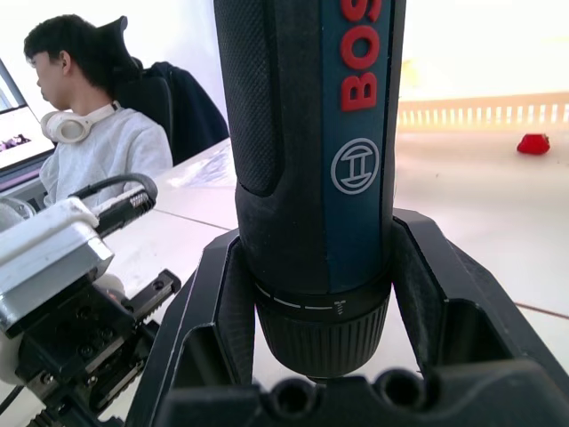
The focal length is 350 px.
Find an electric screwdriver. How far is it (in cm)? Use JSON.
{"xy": [311, 67], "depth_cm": 5.7}
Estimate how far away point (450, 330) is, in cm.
6.2
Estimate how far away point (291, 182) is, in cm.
6.5
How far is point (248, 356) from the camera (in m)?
0.077
